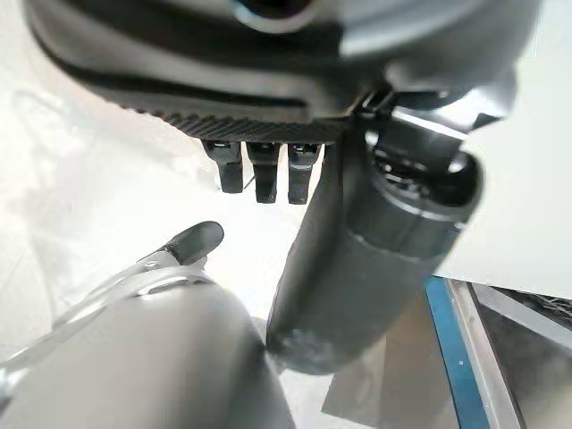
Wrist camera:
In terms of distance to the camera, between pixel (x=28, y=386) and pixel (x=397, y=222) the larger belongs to pixel (x=28, y=386).
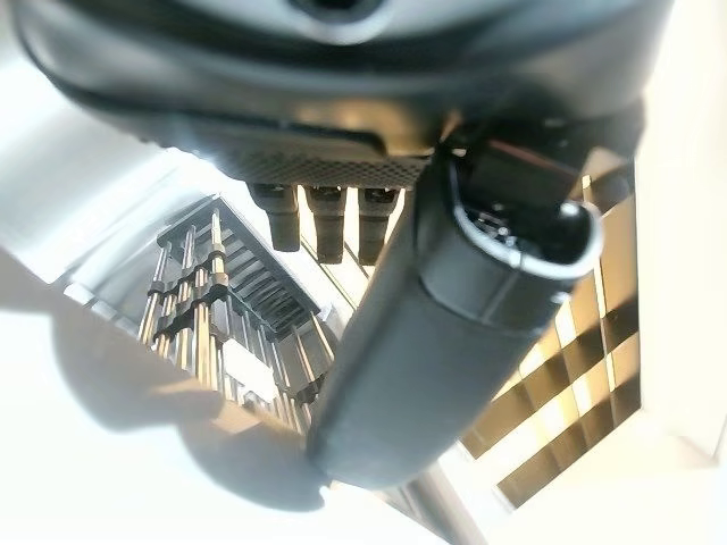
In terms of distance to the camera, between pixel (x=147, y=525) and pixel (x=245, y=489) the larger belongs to pixel (x=245, y=489).
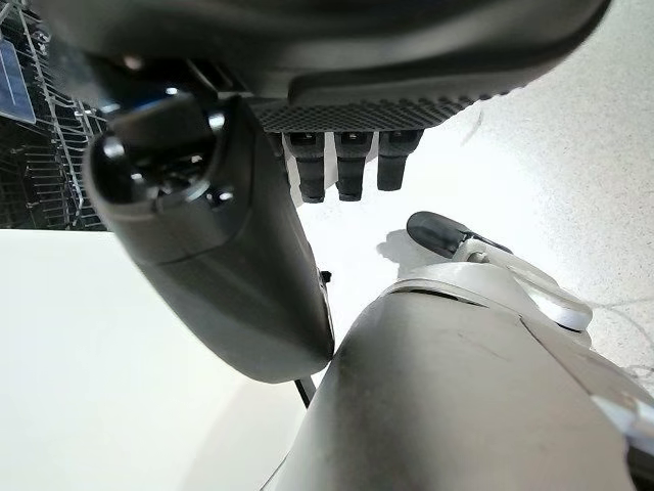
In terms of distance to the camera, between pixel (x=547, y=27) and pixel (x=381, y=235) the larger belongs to pixel (x=381, y=235).
